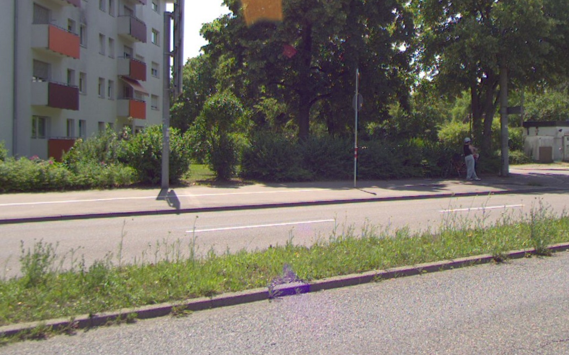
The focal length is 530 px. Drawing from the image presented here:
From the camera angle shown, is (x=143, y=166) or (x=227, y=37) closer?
(x=143, y=166)

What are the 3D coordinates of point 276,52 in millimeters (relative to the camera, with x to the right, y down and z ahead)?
(-334, -5202, 22837)

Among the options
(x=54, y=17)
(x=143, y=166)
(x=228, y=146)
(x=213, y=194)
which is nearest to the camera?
(x=213, y=194)

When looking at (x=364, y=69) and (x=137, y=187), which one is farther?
(x=364, y=69)

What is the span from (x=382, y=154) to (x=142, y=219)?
44.3 ft

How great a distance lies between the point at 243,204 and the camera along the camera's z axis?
43.1ft

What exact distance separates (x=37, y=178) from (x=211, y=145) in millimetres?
5663

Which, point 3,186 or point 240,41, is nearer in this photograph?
point 3,186

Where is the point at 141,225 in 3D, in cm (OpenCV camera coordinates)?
(-252, 81, 953)

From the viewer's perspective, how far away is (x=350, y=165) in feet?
69.4

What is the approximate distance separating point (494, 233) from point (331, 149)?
44.1 feet

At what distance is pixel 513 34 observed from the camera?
22.7 m

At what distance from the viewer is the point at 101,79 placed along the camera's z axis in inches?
1329

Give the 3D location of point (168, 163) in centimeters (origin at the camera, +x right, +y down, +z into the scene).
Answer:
(-378, -44, 1752)

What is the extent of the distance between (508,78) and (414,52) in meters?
5.07

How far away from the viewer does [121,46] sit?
121ft

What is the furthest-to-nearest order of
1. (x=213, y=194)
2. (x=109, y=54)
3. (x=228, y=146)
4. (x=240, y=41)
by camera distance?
(x=109, y=54) → (x=240, y=41) → (x=228, y=146) → (x=213, y=194)

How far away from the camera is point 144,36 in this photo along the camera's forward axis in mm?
42572

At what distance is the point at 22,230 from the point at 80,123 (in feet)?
78.6

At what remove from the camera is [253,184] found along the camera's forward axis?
16792mm

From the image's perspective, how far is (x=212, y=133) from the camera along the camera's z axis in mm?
19466

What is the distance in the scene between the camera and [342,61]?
88.4ft

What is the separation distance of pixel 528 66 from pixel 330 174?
12620 millimetres
